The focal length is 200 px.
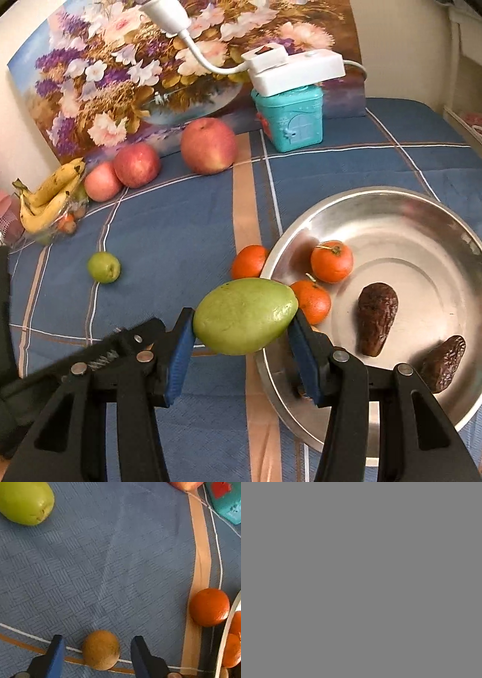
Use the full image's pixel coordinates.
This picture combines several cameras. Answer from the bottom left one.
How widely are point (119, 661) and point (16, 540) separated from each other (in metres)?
0.115

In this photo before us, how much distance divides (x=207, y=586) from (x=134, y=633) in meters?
0.100

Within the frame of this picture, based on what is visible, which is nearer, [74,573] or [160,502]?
[74,573]

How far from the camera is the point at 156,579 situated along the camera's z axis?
167 millimetres

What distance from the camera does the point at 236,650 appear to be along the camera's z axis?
15.8 cm

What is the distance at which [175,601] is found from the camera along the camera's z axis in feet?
0.561

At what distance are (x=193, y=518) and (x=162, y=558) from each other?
0.086m

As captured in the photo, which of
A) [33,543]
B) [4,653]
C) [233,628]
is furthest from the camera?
[233,628]

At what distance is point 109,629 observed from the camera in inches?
5.40

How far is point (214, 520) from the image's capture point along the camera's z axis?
245mm

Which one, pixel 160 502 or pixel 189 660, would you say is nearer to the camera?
pixel 189 660

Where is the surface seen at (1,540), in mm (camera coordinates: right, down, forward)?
(-84, -30, 117)

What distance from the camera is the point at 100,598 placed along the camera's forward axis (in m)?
0.140

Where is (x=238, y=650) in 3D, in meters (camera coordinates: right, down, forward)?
(0.120, 0.067, 0.159)

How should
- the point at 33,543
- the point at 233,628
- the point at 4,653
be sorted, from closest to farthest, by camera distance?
the point at 4,653, the point at 33,543, the point at 233,628

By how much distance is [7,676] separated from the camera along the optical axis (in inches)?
3.80

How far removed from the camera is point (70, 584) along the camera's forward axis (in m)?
0.133

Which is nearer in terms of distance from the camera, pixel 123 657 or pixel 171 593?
pixel 123 657

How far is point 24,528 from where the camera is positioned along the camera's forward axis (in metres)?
0.127

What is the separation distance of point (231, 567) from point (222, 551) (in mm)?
25

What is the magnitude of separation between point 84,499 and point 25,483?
5.9 centimetres

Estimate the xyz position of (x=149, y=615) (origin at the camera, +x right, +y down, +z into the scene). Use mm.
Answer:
(24, 28, 155)

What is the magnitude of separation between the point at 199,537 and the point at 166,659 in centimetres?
13.8
